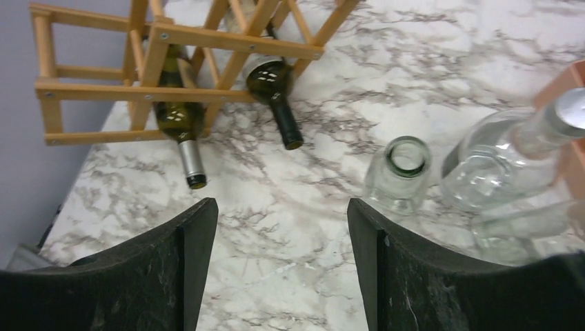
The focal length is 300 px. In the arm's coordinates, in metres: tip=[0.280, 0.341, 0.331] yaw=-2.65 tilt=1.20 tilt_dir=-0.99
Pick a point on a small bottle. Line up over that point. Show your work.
Small bottle: pixel (397, 175)
Spot straight below the gripper: (341, 244)
Gap right in the image ≈ 0.062 m
Gap up in the image ≈ 0.028 m
Image right, in the arm's axes = (cos(yaw), sin(yaw)) = (cos(-2.65), sin(-2.65)) = (-0.882, -0.472)
Image up, in the arm's axes = (-sin(yaw), cos(yaw)) = (0.472, -0.882)
Move = gap right * image right + gap up * image up = 0.062 * (-0.882, -0.472) + 0.028 * (0.472, -0.882) = (-0.041, -0.054) m
New position = tip + move = (0.280, 0.341) + (-0.041, -0.054) = (0.239, 0.287) m
Distance to move = sqrt((-0.041)^2 + (-0.054)^2) = 0.068 m
Lined up before moving (within 0.02 m)? 0.068 >= 0.02, so no
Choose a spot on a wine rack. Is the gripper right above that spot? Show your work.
Wine rack: pixel (47, 17)
Spot straight below the gripper: (341, 244)
Gap right in the image ≈ -0.323 m
Gap up in the image ≈ 0.265 m
Image right, in the arm's axes = (cos(yaw), sin(yaw)) = (cos(-2.65), sin(-2.65)) = (-0.882, -0.472)
Image up, in the arm's axes = (-sin(yaw), cos(yaw)) = (0.472, -0.882)
Move = gap right * image right + gap up * image up = -0.323 * (-0.882, -0.472) + 0.265 * (0.472, -0.882) = (0.410, -0.081) m
New position = tip + move = (0.280, 0.341) + (0.410, -0.081) = (0.690, 0.260) m
Distance to move = sqrt(0.410^2 + (-0.081)^2) = 0.418 m
Lined up (within 0.02 m)? 0.418 >= 0.02, so no
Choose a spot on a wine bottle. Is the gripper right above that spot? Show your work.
Wine bottle: pixel (179, 115)
Spot straight below the gripper: (341, 244)
Gap right in the image ≈ -0.217 m
Gap up in the image ≈ 0.183 m
Image right, in the arm's axes = (cos(yaw), sin(yaw)) = (cos(-2.65), sin(-2.65)) = (-0.882, -0.472)
Image up, in the arm's axes = (-sin(yaw), cos(yaw)) = (0.472, -0.882)
Move = gap right * image right + gap up * image up = -0.217 * (-0.882, -0.472) + 0.183 * (0.472, -0.882) = (0.278, -0.059) m
New position = tip + move = (0.280, 0.341) + (0.278, -0.059) = (0.558, 0.282) m
Distance to move = sqrt(0.278^2 + (-0.059)^2) = 0.284 m
Lined up (within 0.02 m)? 0.284 >= 0.02, so no
